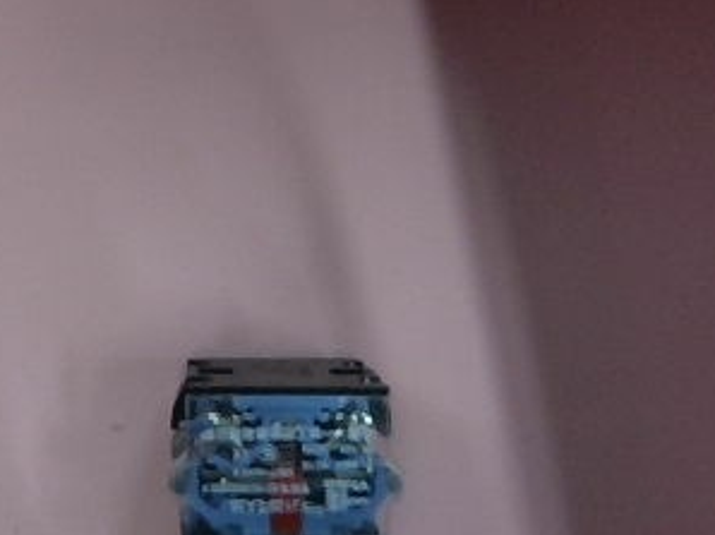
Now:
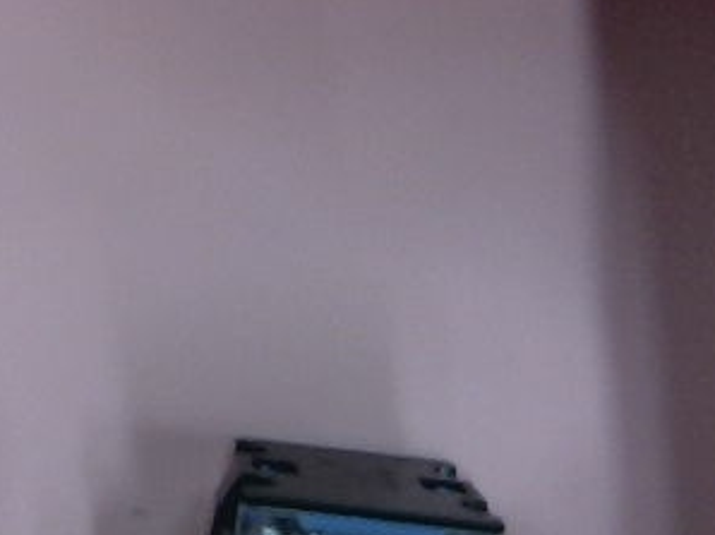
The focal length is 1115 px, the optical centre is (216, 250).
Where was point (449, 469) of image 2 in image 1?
[356, 362]
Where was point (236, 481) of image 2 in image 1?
[185, 383]
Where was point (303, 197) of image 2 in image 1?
[217, 162]
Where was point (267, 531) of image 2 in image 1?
[210, 415]
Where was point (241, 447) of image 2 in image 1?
[191, 363]
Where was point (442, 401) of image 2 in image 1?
[346, 312]
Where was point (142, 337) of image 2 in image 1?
[103, 287]
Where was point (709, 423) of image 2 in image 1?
[558, 306]
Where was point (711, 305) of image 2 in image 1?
[547, 212]
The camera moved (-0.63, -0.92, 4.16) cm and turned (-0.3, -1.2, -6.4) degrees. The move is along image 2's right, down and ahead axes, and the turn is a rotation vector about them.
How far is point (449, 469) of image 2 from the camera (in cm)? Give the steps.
Match in image 1: (356, 362)
Lens distortion: small
With the camera's turn undone = (356, 362) rotated by (0.3, 1.2, 6.4) degrees = (367, 373)
Shift in y = 373 − 469 = -96 px
Pixels from centre = 373 − 250 = 123 px
Depth = (focal length × move down − pixels from centre × move ahead) ÷ shift = (1115 × (-0.92) − 123 × 4.16) ÷ (-96) = (-1025.8 − 511.68) ÷ (-96) = -1537.48 ÷ (-96) = 16.0 cm
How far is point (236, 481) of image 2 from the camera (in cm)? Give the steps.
Match in image 1: (185, 383)
Lens distortion: small
With the camera's turn undone = (185, 383) rotated by (0.3, 1.2, 6.4) degrees = (194, 374)
Shift in y = 374 − 481 = -107 px
Pixels from centre = 374 − 250 = 124 px
Depth = (focal length × move down − pixels from centre × move ahead) ÷ shift = (1115 × (-0.92) − 124 × 4.16) ÷ (-107) = (-1025.8 − 515.84) ÷ (-107) = -1541.64 ÷ (-107) = 14.4 cm
